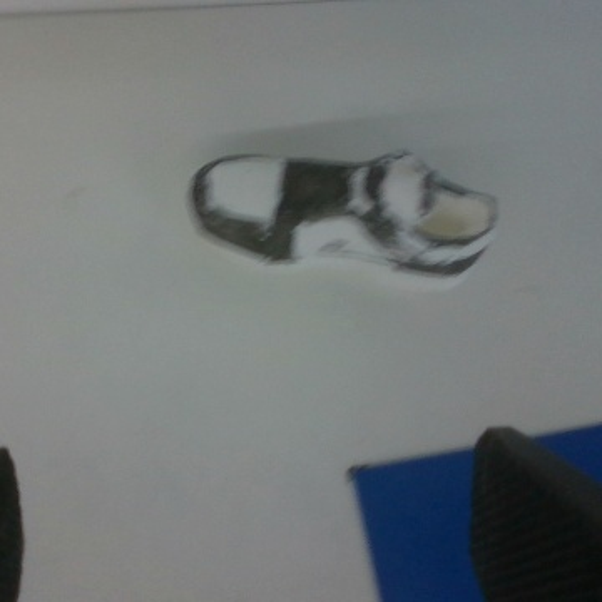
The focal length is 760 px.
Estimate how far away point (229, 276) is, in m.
0.42
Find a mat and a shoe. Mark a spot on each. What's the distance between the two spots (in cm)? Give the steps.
Mat: at (418, 529), depth ≈ 39.1 cm
Shoe: at (345, 213), depth ≈ 38.6 cm
Gap across the image ≈ 16.7 cm
Depth gap = 39.1 − 38.6 = 0.5 cm
Distance = √(gap across the image² + depth gap²) = √(16.7² + 0.5²) = 16.7 cm
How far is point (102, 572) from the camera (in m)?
0.36
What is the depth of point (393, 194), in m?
0.38
